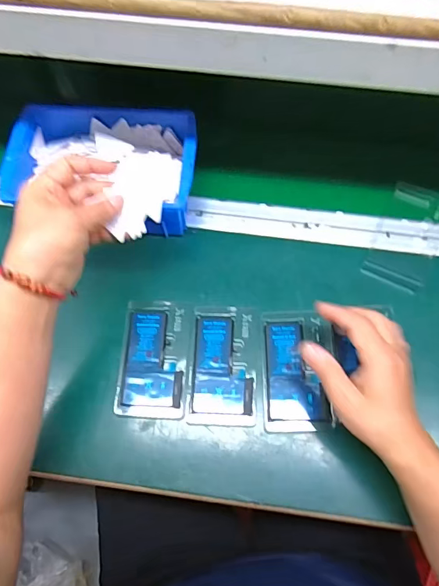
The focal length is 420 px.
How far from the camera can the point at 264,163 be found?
100.0 cm

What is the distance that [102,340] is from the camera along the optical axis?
53.3 cm

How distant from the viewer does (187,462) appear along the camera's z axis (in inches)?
15.92

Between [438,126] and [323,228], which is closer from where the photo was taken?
[323,228]

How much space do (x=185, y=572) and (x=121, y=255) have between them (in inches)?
15.28

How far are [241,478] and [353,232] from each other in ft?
1.01

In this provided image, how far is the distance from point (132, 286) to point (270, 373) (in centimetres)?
21.7

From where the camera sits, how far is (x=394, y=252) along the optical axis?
18.85 inches

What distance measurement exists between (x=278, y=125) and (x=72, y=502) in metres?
1.02

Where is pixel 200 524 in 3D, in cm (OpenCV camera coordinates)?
(-2.2, 27.2, 46.7)

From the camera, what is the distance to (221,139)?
3.285ft

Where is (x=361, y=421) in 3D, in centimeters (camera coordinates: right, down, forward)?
(11.7, 10.5, 32.7)

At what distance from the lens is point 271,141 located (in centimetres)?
97.4

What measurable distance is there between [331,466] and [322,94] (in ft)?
2.51

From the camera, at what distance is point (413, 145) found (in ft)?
2.71

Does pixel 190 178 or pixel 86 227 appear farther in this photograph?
pixel 190 178

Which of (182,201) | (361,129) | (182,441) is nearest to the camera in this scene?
(182,441)

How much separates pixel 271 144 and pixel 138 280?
586mm

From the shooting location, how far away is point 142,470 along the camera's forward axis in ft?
1.33

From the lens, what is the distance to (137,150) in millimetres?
507

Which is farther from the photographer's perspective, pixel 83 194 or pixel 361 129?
pixel 361 129

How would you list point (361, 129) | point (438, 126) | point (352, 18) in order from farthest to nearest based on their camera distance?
point (361, 129) → point (438, 126) → point (352, 18)

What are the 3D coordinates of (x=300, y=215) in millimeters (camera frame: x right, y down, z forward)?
(100, -93, 517)
